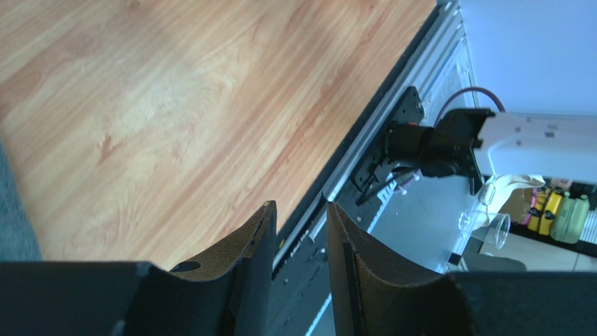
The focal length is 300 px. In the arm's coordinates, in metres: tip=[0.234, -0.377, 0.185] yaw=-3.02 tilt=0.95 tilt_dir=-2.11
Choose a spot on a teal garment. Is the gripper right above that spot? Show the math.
Teal garment: at (19, 246)
Spot straight below the gripper: (180, 165)
Gap right in the image ≈ -0.113 m
Gap up in the image ≈ -0.039 m
Image right, in the arm's axes = (cos(yaw), sin(yaw)) = (cos(-3.02), sin(-3.02)) = (-0.993, -0.121)
Image up, in the arm's axes = (-sin(yaw), cos(yaw)) = (0.121, -0.993)
Move = gap right · image right + gap up · image up = -0.113 · (-0.993, -0.121) + (-0.039) · (0.121, -0.993) = (0.107, 0.052) m
Target = tip + move = (0.234, -0.377) + (0.107, 0.052) = (0.341, -0.325) m
Distance to move = √(0.107² + 0.052²) = 0.119 m
Lined up (within 0.02 m)? 0.119 ≥ 0.02, so no
